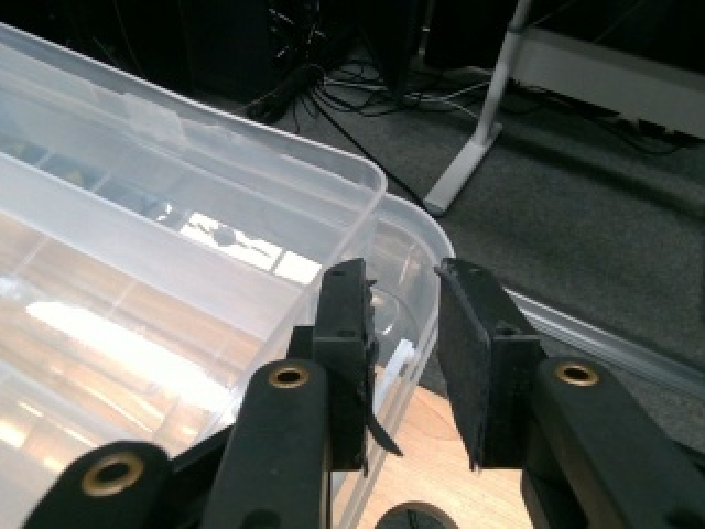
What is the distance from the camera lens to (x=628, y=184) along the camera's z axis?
1448 mm

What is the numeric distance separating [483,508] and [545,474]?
0.686ft

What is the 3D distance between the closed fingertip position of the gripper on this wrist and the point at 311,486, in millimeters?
65

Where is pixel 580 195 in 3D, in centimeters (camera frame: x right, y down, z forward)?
(67.7, -20.6, 140.2)

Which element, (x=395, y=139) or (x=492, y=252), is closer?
(x=492, y=252)

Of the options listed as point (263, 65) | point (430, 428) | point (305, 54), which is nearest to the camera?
point (430, 428)

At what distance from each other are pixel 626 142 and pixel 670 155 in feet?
0.47

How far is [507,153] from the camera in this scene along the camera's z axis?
150.8 centimetres

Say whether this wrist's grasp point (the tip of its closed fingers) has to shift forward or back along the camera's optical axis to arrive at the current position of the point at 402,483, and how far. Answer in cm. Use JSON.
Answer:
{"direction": "forward", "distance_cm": 14.6}

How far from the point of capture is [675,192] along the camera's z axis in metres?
1.43

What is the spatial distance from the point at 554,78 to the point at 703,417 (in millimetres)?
904

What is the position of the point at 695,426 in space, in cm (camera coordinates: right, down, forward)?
(72.6, 34.3, 99.2)

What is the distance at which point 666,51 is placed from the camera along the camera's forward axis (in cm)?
135.1

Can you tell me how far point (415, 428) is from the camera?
27.7cm

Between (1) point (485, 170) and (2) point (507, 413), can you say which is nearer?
(2) point (507, 413)

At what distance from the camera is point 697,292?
1.19m

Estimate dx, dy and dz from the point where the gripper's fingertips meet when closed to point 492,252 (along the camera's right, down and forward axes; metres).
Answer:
(0.354, -0.038, 1.130)

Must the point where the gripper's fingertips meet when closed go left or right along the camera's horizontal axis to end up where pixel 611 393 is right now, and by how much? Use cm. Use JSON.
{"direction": "right", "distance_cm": 2.4}

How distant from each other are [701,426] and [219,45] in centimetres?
154.6

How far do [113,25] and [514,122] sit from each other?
122.5 cm

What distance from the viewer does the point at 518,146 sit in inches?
60.40

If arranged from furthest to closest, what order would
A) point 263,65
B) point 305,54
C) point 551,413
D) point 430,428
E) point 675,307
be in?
point 305,54, point 263,65, point 675,307, point 430,428, point 551,413

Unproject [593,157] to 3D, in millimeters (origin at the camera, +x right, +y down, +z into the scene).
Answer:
(776, -344, 1517)

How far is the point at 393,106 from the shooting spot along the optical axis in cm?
162.5

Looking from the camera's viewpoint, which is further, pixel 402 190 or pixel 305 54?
pixel 305 54

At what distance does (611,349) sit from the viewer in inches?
42.27
